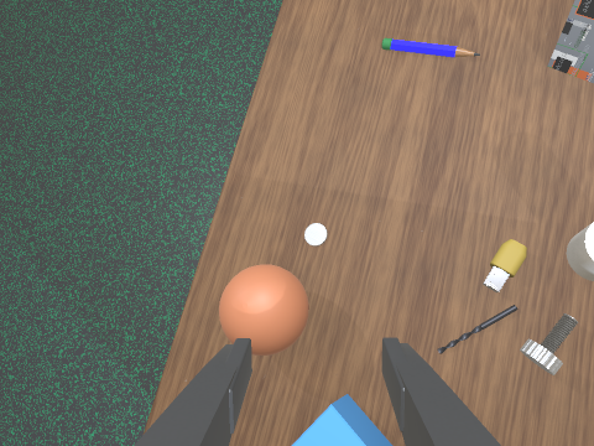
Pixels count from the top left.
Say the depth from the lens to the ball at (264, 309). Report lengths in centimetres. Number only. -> 27.0
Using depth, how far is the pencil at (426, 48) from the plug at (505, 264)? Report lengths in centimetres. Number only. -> 19.9
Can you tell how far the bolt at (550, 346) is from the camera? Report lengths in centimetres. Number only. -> 25.1
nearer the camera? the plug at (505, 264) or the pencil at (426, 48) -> plug
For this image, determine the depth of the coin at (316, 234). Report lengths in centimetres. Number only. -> 33.9
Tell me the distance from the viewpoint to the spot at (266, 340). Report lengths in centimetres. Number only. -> 27.3
